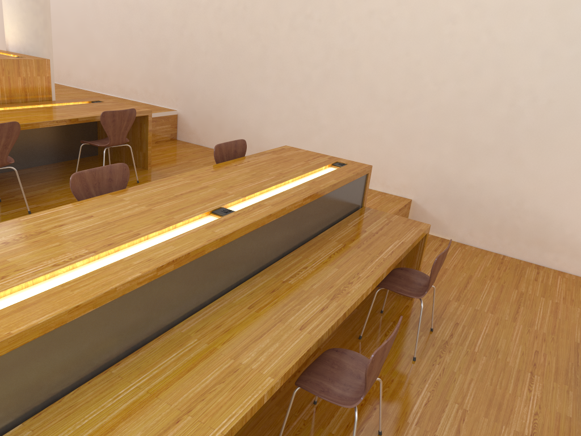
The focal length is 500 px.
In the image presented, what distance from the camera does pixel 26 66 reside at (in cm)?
454

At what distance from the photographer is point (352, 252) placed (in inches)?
118

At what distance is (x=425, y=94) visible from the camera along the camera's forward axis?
483 cm

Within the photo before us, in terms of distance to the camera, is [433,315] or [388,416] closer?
[388,416]

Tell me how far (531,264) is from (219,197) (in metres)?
3.34

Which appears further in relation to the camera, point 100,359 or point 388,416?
point 388,416

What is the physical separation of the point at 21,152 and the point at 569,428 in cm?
476

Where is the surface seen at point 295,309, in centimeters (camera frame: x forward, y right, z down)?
(232, 2, 42)

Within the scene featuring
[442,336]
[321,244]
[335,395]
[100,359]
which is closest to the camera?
[100,359]

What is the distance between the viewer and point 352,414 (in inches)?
101

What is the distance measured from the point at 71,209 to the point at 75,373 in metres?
0.91

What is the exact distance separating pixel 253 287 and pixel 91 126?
3.61 metres

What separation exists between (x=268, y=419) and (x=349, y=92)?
11.9ft

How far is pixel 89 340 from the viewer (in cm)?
170

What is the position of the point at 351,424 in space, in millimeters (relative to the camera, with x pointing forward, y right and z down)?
(2514, 305, 1030)

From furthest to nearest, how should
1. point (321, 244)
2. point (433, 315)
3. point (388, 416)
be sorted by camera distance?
point (433, 315) > point (321, 244) > point (388, 416)

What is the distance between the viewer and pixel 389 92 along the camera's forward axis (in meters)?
5.00

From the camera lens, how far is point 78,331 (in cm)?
165

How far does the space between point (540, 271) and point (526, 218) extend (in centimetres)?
50

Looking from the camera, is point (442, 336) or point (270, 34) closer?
point (442, 336)

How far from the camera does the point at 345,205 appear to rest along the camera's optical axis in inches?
139

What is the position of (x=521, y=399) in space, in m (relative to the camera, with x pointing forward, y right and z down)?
(2.84, 1.30, 1.02)

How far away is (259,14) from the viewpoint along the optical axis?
5485 mm
